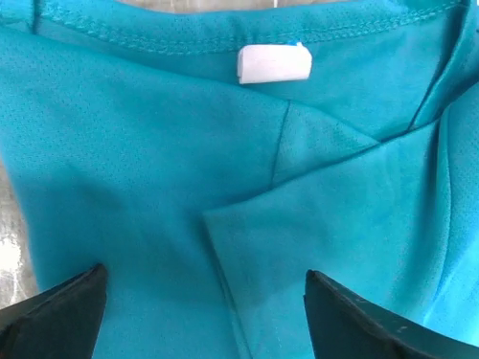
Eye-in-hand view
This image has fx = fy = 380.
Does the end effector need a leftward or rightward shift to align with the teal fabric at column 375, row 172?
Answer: Right!
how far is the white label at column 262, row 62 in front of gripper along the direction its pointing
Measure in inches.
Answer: That'd be 2.0 in.
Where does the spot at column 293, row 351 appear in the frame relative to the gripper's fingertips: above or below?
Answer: The spot at column 293, row 351 appears below the gripper's fingertips in the frame.
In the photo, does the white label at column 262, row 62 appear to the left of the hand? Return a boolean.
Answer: False
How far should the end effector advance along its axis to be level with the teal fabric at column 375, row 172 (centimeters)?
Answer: Roughly 4.4 cm ahead of the tips.
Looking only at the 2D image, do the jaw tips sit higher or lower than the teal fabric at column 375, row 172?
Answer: In the 2D image, the jaw tips appear lower than the teal fabric at column 375, row 172.
